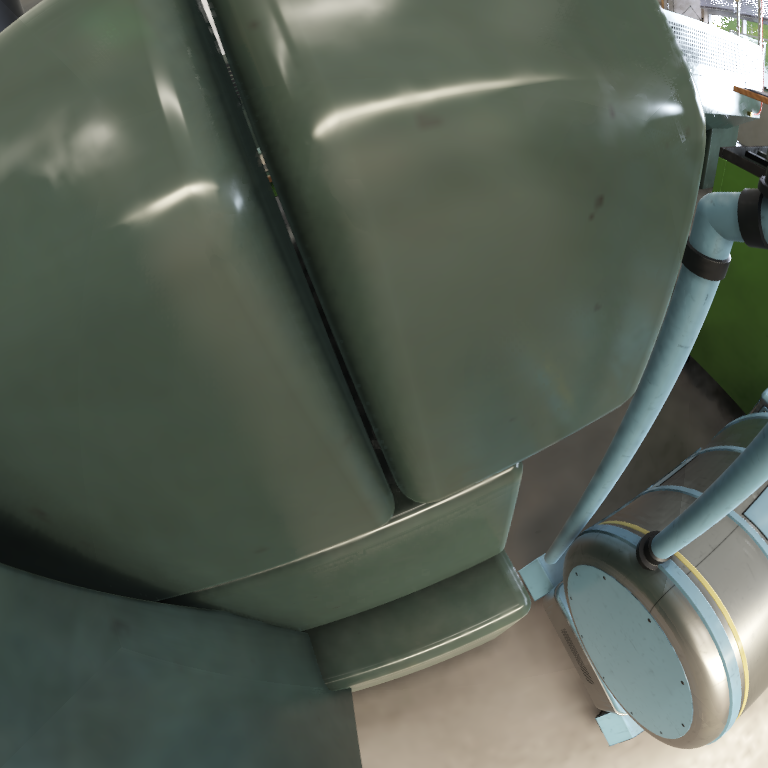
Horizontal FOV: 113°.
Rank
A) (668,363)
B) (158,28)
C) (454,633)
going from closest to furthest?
(158,28) < (668,363) < (454,633)

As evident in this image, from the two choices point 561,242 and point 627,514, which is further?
point 627,514

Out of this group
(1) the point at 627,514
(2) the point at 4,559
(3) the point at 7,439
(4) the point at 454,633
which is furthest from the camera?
(1) the point at 627,514

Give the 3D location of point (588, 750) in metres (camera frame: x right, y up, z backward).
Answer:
(0.520, -0.933, -0.573)

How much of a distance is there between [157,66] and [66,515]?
17.9 cm

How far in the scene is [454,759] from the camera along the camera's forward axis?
649 mm

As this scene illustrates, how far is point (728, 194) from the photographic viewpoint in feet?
0.495

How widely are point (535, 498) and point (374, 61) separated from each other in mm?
1194

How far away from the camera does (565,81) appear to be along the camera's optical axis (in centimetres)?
8.5

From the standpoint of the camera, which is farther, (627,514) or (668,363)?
(627,514)

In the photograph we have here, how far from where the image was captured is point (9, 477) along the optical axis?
0.103 metres

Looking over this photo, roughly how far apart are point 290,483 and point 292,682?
27.6cm

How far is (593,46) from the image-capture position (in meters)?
0.081

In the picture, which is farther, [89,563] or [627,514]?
[627,514]

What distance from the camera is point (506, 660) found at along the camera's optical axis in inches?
31.72

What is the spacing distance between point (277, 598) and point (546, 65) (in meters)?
0.356

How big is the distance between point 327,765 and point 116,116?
0.461 metres

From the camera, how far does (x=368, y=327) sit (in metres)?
0.124

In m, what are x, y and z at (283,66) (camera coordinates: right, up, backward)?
(-0.025, 0.080, -0.073)

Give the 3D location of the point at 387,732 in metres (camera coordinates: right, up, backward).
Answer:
(0.009, -0.913, -0.731)

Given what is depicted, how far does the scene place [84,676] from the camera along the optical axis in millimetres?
103

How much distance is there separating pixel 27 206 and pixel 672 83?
0.224 meters

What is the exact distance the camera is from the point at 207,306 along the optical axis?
9.6 centimetres
